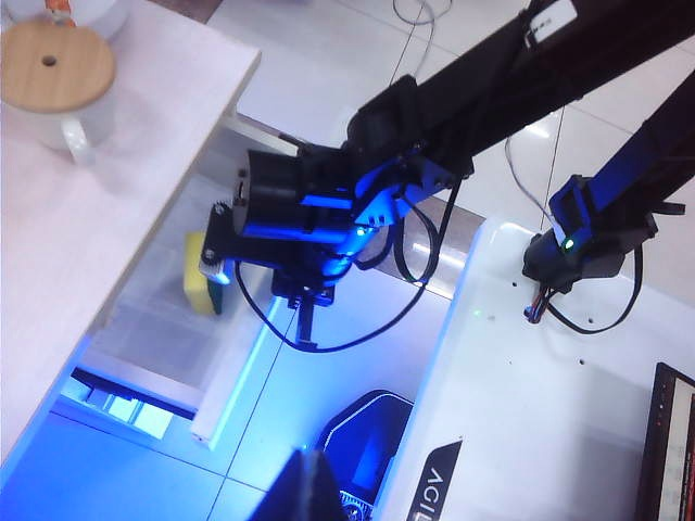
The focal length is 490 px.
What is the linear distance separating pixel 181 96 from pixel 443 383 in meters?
0.415

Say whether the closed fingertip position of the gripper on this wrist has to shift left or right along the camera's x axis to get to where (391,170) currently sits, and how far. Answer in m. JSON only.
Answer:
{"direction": "right", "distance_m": 0.030}

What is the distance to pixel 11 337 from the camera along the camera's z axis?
0.415m

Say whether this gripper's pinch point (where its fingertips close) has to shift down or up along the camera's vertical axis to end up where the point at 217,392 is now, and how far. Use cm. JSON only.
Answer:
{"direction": "down", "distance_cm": 7.3}

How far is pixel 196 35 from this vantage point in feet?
1.912

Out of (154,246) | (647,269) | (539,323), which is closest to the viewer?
(539,323)

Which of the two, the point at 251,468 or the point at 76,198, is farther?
the point at 251,468

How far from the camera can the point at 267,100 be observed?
149.9 centimetres

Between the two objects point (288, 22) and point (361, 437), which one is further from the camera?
point (288, 22)

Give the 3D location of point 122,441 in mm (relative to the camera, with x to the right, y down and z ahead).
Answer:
(-502, 385, 1062)

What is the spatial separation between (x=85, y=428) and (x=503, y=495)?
0.945 m

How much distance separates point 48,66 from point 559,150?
5.201 feet

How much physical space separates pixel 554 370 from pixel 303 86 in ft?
4.234

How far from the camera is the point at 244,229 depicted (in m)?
0.336

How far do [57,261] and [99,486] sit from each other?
2.568 ft

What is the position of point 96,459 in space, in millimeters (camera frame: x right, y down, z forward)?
(-546, 415, 1037)

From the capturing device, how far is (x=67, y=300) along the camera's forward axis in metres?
0.436

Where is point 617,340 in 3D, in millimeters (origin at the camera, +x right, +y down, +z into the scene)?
(284, 86, 540)

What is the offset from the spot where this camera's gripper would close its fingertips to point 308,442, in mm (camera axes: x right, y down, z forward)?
(-101, 380, 1048)

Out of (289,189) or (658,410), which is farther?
(658,410)

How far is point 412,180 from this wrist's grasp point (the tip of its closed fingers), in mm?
228

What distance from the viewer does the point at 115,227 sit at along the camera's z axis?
47.2 cm

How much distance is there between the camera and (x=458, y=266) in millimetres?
1421

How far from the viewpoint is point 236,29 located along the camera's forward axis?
157.6 cm

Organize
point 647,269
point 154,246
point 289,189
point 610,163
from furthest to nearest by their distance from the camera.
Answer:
point 647,269 > point 154,246 > point 610,163 > point 289,189

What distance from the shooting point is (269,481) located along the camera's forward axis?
1094 millimetres

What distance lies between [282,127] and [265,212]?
1.215m
